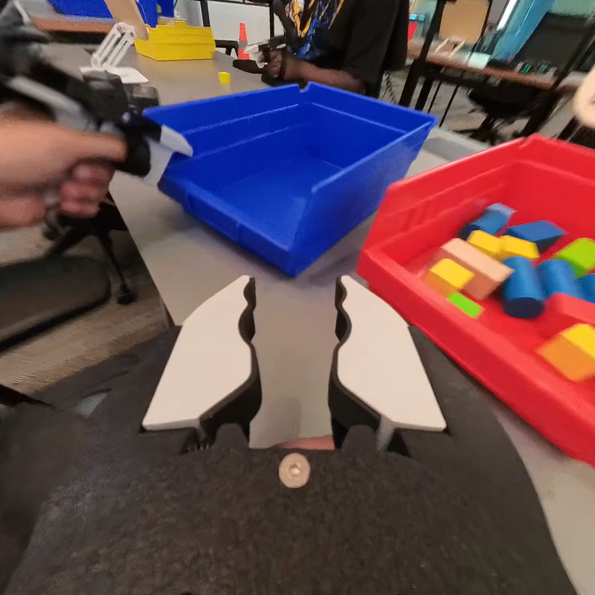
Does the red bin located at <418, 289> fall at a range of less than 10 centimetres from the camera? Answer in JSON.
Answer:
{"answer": false}
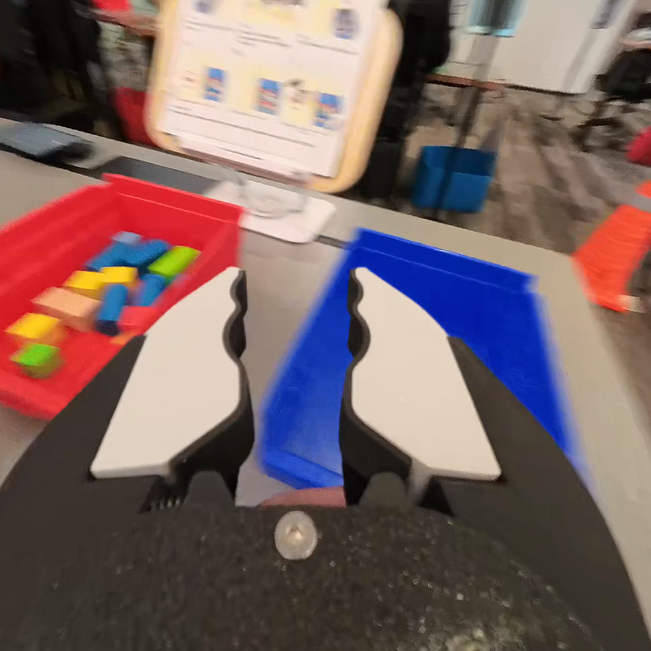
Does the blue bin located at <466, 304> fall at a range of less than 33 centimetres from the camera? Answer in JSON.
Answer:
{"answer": false}
